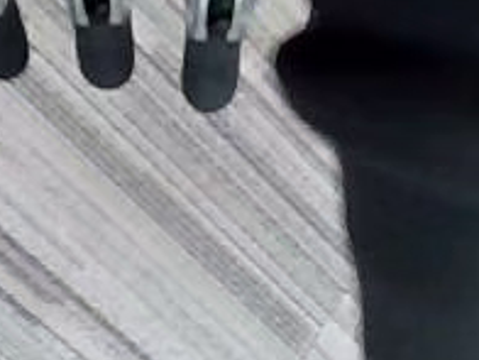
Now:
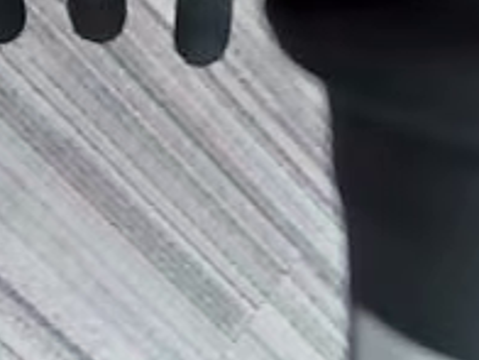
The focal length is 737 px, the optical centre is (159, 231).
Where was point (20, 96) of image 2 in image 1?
[102, 135]
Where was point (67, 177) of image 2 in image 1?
[148, 209]
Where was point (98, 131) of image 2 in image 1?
[174, 163]
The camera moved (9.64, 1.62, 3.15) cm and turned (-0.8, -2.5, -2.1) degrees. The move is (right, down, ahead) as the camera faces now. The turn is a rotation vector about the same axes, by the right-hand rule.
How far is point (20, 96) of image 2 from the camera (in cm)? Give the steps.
In image 1: (102, 135)
Lens distortion: small
Corrected for the turn = (102, 135) rotated by (0.8, 2.5, 2.1) degrees = (138, 123)
Parallax in x = 138 - 20 = 118 px
Pixels from centre = 138 - 159 = -21 px
Depth = (focal length * move right - pixels from centre * move ahead) / parallax = (737 * 9.64 - (-21) * 3.15) / 118 = (7104.68 - (-66.15)) / 118 = 7170.83 / 118 = 60.8 cm
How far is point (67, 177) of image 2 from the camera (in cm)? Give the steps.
In image 1: (148, 209)
Lens distortion: small
Corrected for the turn = (148, 209) rotated by (0.8, 2.5, 2.1) degrees = (181, 199)
Parallax in x = 181 - 67 = 114 px
Pixels from centre = 181 - 159 = 22 px
Depth = (focal length * move right - pixels from centre * move ahead) / parallax = (737 * 9.64 - 22 * 3.15) / 114 = (7104.68 - 69.3) / 114 = 7035.38 / 114 = 61.7 cm
